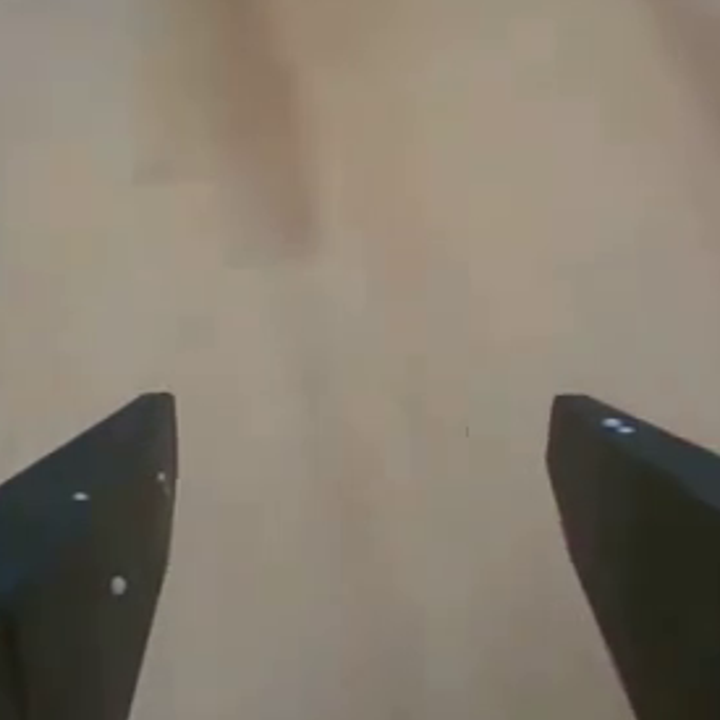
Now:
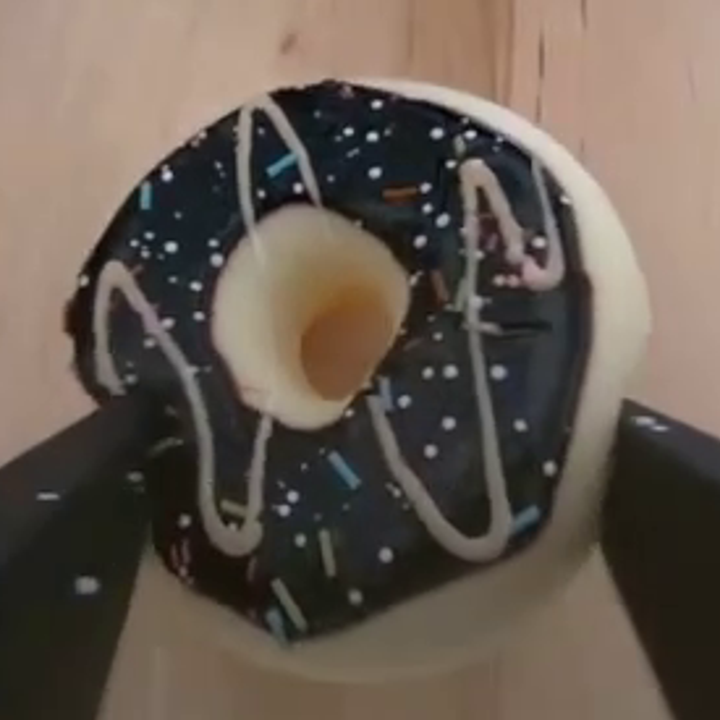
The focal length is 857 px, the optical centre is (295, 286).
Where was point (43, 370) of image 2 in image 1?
[36, 441]
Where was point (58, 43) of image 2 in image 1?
out of view
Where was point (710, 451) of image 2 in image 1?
on the gripper
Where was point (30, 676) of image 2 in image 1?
on the gripper
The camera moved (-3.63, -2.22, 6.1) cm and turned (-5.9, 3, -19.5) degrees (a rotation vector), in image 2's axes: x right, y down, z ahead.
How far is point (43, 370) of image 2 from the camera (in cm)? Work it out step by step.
In image 1: (36, 441)
Lens distortion: small
With the camera's turn undone = (36, 441) rotated by (5.9, -3, 19.5) degrees = (-33, 251)
Disparity in y = 251 - 370 = -119 px
Pixels from centre = 251 - 286 = -35 px
Depth = (focal length * move down - pixels from centre * move ahead) / disparity = (857 * (-2.22) - (-35) * 6.1) / (-119) = (-1902.54 - (-213.5)) / (-119) = -1689.04 / (-119) = 14.2 cm
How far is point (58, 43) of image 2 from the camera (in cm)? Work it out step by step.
In image 1: out of view, so can't triangulate
Estimated depth: about 17.6 cm
